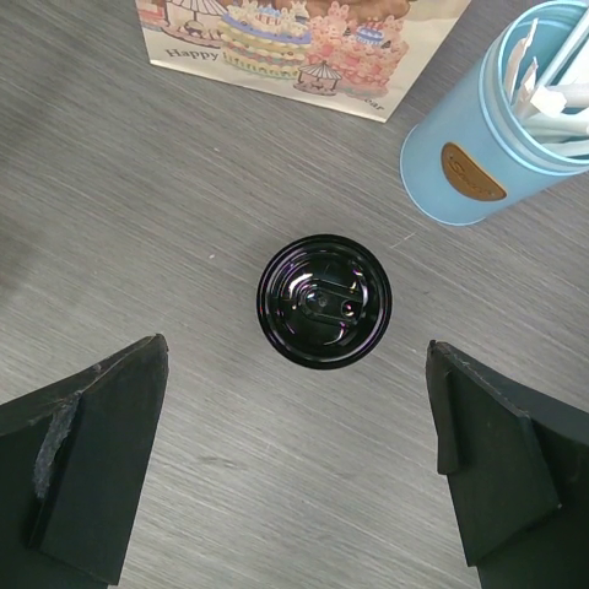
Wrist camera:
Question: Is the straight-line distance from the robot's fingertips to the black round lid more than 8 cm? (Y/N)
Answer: Y

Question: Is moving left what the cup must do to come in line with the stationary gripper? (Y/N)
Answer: Y

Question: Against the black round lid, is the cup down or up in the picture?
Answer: up

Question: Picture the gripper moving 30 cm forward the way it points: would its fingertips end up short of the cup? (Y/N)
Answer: N

